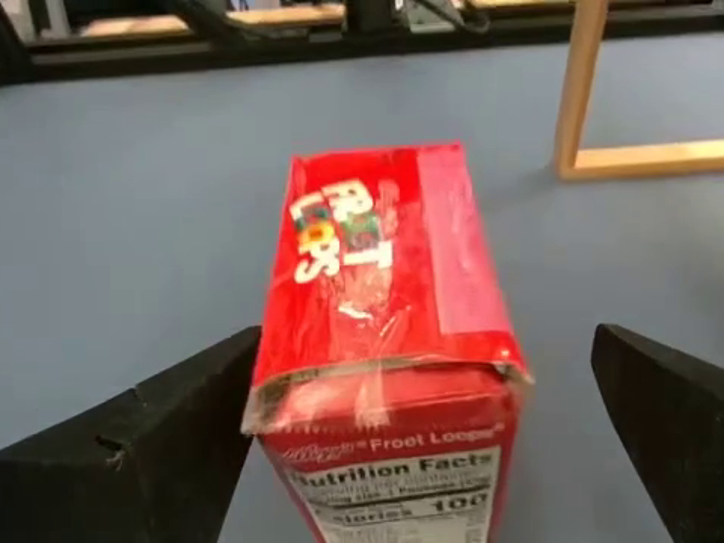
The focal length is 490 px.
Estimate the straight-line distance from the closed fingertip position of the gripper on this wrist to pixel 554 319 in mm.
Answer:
138

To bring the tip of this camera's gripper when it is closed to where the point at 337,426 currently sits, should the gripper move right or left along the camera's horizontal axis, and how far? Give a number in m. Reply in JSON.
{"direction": "left", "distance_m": 0.021}

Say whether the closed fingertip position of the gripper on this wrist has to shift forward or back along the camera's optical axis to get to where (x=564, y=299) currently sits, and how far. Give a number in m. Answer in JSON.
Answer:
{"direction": "forward", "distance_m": 0.124}

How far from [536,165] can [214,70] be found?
13.15 inches

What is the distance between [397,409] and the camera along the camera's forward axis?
6.7 cm

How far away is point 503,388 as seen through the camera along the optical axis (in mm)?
68

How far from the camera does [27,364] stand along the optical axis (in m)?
0.239

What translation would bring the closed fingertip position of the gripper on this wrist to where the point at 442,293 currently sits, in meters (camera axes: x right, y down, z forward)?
(-0.005, -0.014, -0.031)

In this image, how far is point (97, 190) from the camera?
34.5cm

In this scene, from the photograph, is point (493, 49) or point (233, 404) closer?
point (233, 404)

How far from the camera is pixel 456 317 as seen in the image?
0.074 metres

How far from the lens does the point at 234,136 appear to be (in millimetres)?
383

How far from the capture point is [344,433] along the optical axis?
70mm

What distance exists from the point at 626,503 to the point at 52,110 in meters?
0.516

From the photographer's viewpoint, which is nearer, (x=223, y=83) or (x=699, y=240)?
(x=699, y=240)

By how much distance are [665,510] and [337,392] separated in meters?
0.062

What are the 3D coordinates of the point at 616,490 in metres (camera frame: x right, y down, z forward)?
(0.091, 0.079, 0.169)

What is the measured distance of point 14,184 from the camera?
36.0cm

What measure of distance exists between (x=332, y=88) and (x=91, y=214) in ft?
0.728

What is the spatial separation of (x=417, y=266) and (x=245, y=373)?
0.038 metres

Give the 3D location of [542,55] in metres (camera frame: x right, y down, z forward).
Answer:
(0.169, -0.203, 0.444)

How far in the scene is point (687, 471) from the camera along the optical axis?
75 millimetres

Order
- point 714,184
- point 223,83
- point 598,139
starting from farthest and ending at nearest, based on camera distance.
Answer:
1. point 223,83
2. point 598,139
3. point 714,184

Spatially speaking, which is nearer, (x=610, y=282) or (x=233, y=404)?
(x=233, y=404)

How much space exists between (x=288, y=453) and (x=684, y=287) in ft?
0.760

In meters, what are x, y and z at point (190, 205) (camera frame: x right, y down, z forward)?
(-0.109, -0.042, 0.321)

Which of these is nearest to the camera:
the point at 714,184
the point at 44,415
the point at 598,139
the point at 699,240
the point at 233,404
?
the point at 233,404
